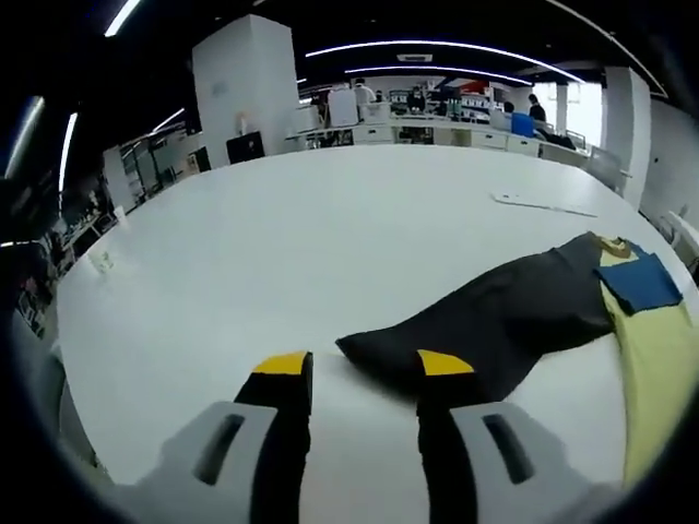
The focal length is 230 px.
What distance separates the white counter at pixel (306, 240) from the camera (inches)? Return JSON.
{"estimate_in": 12.8}
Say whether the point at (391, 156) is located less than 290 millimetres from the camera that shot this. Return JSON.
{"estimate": false}
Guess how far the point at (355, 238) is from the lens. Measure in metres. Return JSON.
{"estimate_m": 0.313}
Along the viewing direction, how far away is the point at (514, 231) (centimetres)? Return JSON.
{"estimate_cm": 28.7}
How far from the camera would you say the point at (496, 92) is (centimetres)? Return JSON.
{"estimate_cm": 351.1}
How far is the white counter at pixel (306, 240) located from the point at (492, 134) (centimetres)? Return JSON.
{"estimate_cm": 231.3}
